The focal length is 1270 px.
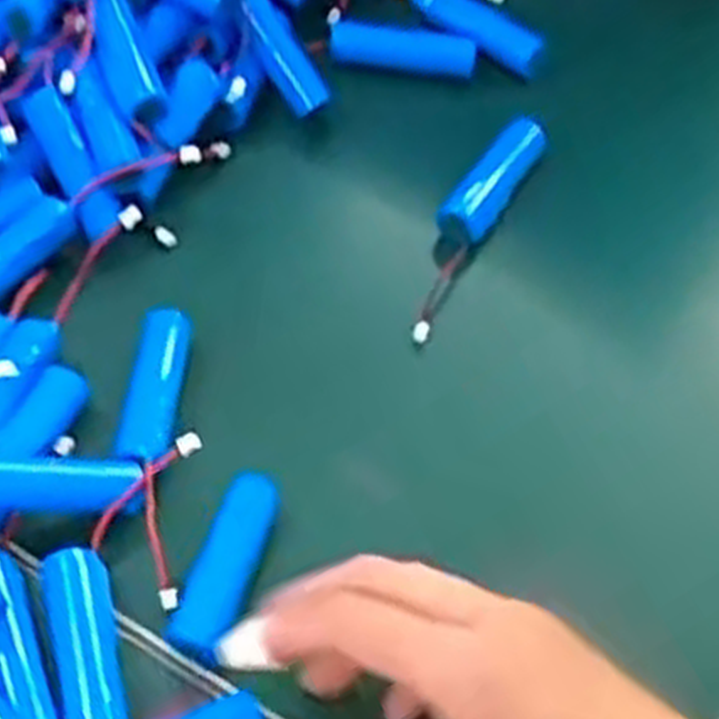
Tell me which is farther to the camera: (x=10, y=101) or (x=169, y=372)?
(x=10, y=101)

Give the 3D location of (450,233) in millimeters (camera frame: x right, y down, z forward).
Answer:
(38, -52, 535)

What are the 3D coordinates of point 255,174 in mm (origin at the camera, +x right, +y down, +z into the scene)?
(-46, -81, 565)

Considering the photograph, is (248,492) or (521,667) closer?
(521,667)

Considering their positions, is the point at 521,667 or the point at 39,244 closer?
the point at 521,667

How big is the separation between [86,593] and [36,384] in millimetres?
90

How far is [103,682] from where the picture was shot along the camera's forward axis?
403 millimetres

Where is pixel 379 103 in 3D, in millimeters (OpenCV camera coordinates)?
(9, -117, 598)

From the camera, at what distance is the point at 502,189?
21.37 inches

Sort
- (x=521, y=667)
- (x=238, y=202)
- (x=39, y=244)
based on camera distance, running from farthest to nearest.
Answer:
(x=238, y=202)
(x=39, y=244)
(x=521, y=667)

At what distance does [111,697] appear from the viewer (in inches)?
15.79

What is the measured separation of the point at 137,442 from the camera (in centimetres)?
45.2

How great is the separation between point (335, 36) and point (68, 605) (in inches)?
12.21

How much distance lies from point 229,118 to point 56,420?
168 millimetres

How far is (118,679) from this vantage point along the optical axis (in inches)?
16.01

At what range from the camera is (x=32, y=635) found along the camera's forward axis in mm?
412

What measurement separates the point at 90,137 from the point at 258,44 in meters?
0.09

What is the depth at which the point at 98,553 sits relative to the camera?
0.43m

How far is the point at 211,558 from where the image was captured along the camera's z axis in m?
0.43

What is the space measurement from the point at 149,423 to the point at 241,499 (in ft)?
0.15

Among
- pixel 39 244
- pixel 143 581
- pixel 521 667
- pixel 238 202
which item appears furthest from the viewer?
pixel 238 202

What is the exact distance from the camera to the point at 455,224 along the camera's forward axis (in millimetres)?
532
